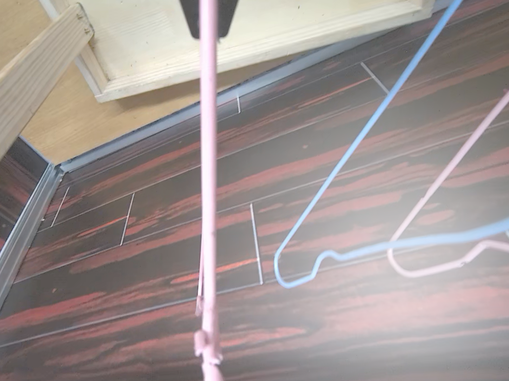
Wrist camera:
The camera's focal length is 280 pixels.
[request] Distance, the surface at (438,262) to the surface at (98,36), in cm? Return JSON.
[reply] {"result_cm": 54.3}
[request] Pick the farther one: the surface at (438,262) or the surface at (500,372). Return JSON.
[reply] {"result": "surface at (438,262)"}
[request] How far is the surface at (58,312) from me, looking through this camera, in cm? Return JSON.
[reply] {"result_cm": 37.7}
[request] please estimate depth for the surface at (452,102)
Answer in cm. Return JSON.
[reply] {"result_cm": 37.0}
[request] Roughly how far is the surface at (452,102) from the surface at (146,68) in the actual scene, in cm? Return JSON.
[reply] {"result_cm": 45.2}
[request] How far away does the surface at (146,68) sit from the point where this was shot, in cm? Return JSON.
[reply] {"result_cm": 46.8}
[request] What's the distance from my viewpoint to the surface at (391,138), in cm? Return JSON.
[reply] {"result_cm": 36.9}
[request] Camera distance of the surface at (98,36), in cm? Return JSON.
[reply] {"result_cm": 43.0}
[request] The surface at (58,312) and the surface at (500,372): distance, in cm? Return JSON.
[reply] {"result_cm": 48.3}
